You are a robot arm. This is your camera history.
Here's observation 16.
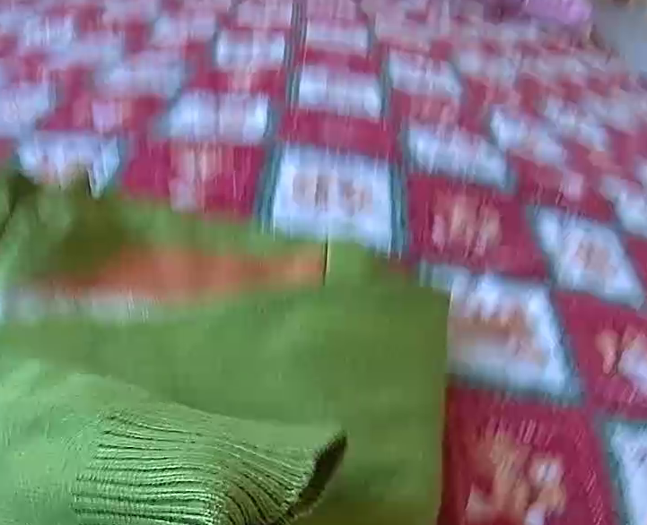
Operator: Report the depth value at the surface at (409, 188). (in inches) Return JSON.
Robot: {"answer_in": 14.9}
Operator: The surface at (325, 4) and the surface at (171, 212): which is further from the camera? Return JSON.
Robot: {"answer": "surface at (325, 4)"}
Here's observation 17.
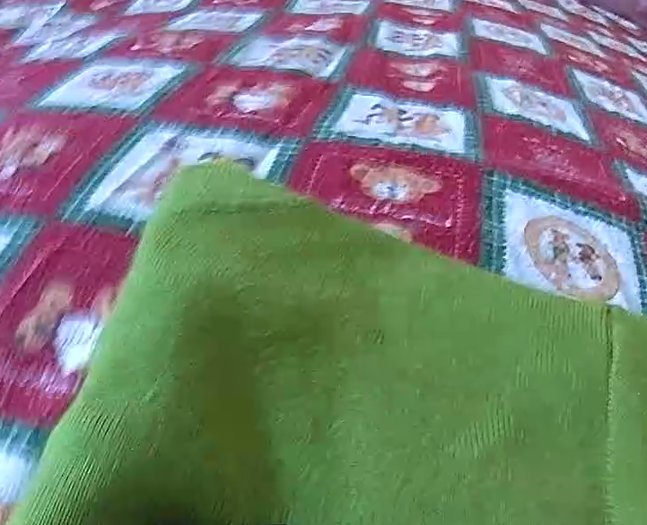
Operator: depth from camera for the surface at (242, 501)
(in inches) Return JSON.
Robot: {"answer_in": 4.5}
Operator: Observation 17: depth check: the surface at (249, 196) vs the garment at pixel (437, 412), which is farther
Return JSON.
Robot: {"answer": "surface at (249, 196)"}
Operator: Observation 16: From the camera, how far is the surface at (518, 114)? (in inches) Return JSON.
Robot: {"answer_in": 22.0}
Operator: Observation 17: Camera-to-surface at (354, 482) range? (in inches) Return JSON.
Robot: {"answer_in": 4.9}
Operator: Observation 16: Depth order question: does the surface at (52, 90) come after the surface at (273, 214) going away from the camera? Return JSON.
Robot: {"answer": true}
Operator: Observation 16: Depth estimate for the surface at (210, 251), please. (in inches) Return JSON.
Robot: {"answer_in": 11.2}
